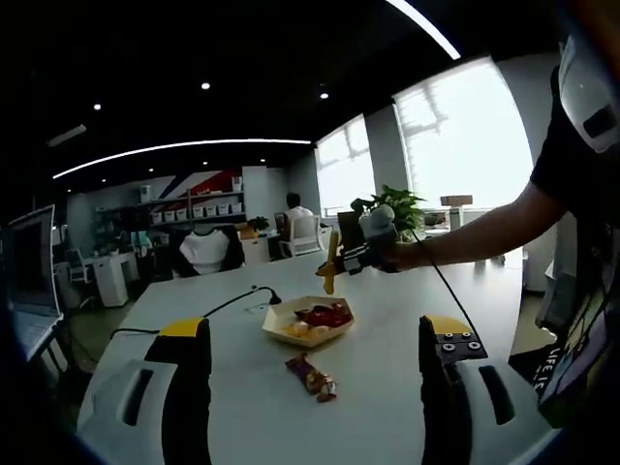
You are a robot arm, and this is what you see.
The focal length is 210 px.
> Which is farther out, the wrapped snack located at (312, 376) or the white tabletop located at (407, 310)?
The white tabletop.
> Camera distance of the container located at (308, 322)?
41.4 centimeters.
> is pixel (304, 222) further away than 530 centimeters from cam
No.
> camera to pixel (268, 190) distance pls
516.1 centimeters.
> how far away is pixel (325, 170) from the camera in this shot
409.7 centimeters.
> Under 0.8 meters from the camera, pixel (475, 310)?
Yes.
